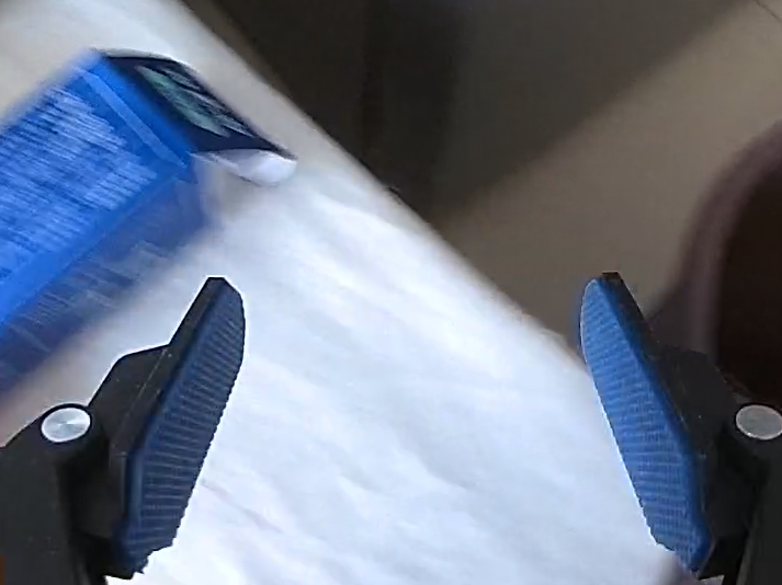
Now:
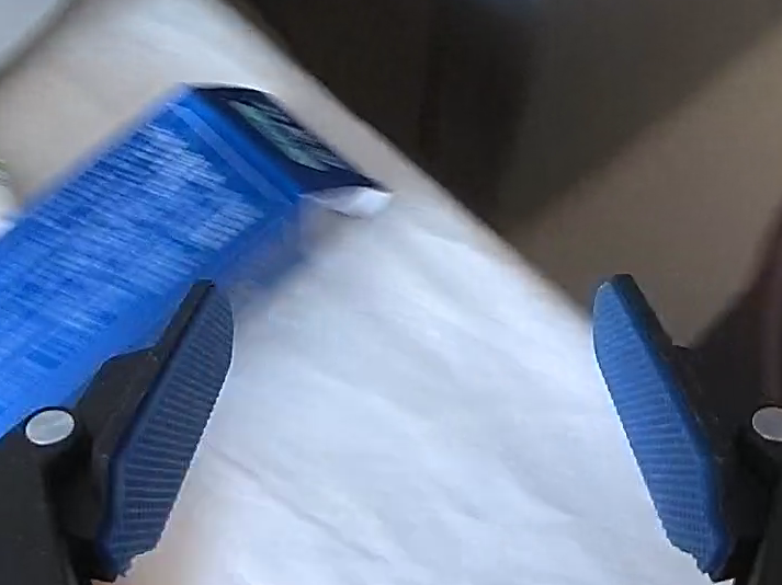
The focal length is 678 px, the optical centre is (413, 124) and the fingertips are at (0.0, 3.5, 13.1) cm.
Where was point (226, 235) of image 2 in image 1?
[120, 195]
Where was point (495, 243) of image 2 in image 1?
[401, 213]
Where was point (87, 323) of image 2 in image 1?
out of view
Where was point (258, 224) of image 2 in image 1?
[151, 184]
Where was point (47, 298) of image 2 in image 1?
out of view
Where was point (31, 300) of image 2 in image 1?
out of view
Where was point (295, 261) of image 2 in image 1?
[199, 226]
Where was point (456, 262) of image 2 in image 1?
[358, 229]
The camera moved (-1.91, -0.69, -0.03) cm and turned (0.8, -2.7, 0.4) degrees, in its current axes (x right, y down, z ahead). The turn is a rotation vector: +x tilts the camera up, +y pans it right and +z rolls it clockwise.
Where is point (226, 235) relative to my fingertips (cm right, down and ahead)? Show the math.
Same point in image 1: (120, 195)
Lens distortion: too large to triangulate
Depth ≈ 15.8 cm
Right of the camera ≈ -4.5 cm
Down from the camera ≈ 2.7 cm
Offset = (right, down, depth) - fingertips = (-4.5, 2.7, 15.8) - (0.0, 3.5, 13.1) = (-4.5, -0.8, 2.7) cm
Would the fingertips close on that exact spot? no
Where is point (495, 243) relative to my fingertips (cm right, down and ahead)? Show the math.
Same point in image 1: (401, 213)
Lens distortion: small
With the camera's turn undone = (401, 213) rotated by (-0.8, 2.7, -0.4) degrees = (434, 223)
Parallax in x = 434 - 495 = -61 px
Pixels from centre = 434 - 413 = 21 px
Depth = (focal length * move right - pixels from centre * move ahead) / parallax = (678 * (-1.91) - 21 * (-0.03)) / (-61) = (-1294.98 - (-0.63)) / (-61) = -1294.35 / (-61) = 21.2 cm
Right of the camera = (x - centre x) * depth / focal length = (495 - 413) * 21.2 / 678 = 2.6 cm
Down from the camera = (y - centre y) * depth / focal length = (243 - 124) * 21.2 / 678 = 3.7 cm
Offset = (right, down, depth) - fingertips = (2.6, 3.7, 21.2) - (0.0, 3.5, 13.1) = (2.6, 0.2, 8.1) cm
Would the fingertips close on that exact spot? no
